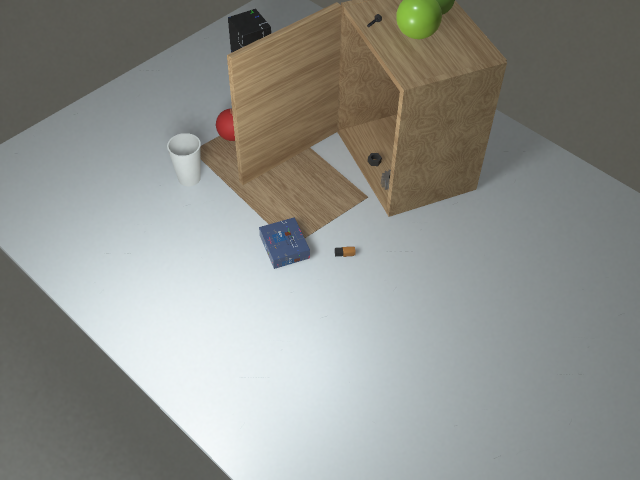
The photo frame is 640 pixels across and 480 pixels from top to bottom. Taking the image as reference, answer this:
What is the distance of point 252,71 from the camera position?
4.794 ft

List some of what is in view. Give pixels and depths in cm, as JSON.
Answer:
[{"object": "cup", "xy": [186, 158], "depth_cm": 158.7}]

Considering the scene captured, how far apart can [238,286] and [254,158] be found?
28.3 centimetres

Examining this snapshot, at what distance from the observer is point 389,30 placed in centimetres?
146.0

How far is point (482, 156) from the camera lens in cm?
158.5

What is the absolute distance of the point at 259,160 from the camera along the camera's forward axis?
1643 millimetres

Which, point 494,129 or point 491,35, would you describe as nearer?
point 494,129

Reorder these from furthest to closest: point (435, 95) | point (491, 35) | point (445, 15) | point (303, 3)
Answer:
point (491, 35) → point (303, 3) → point (445, 15) → point (435, 95)

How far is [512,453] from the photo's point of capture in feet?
4.271

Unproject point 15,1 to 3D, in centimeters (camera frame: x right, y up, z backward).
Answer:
(-128.8, 100.9, -338.3)

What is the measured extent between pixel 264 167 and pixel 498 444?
729mm

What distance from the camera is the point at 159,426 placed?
7.137ft

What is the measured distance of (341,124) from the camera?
5.711ft

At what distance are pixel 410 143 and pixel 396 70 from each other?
0.145 m

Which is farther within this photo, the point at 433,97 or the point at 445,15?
the point at 445,15

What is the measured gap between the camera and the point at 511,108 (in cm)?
299.7

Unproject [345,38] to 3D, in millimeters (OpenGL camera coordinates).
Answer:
(50, 394, -1564)

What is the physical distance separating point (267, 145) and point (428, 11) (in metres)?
0.432
